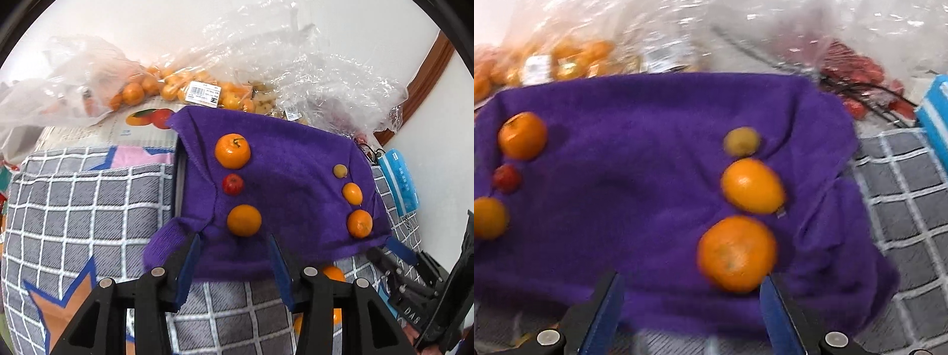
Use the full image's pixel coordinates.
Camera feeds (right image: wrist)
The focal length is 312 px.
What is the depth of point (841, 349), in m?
0.067
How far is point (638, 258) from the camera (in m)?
0.194
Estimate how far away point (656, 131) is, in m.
0.264
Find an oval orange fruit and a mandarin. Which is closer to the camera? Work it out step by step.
Oval orange fruit: pixel (754, 186), depth ≈ 19.4 cm
Mandarin: pixel (736, 253), depth ≈ 15.7 cm
Depths: 15.7 < 19.4
Closer: mandarin
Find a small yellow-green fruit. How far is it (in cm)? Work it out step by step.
Location: (742, 140)
Edges: (724, 148), (760, 137)
Apparent size = √((760 − 724)² + (148 − 137)²) = 38 px
Physical size ≈ 2.9 cm
Distance = focal length × physical size ÷ apparent size = 312 × 2.9 ÷ 38 = 23.8 cm
